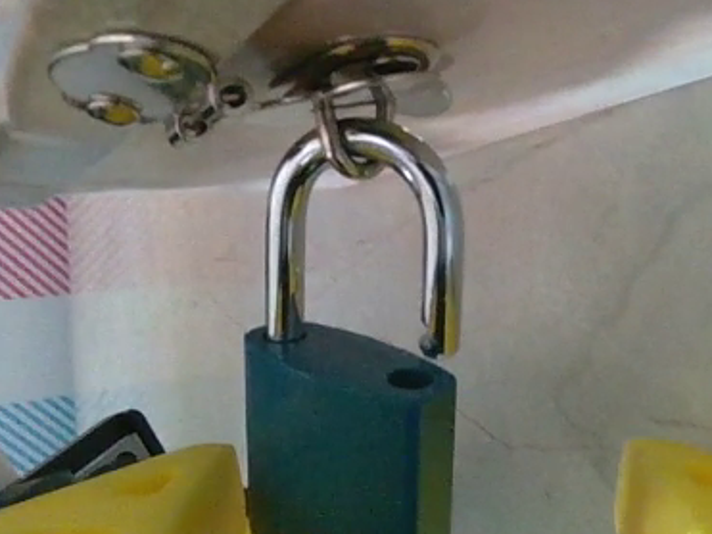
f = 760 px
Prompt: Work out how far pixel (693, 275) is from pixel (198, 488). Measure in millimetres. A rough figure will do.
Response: 71

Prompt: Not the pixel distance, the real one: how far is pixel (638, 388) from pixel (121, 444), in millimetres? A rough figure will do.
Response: 116

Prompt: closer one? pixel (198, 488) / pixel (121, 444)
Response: pixel (198, 488)

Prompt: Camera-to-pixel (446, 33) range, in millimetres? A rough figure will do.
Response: 75

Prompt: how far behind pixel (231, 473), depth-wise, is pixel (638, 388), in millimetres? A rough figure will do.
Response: 23

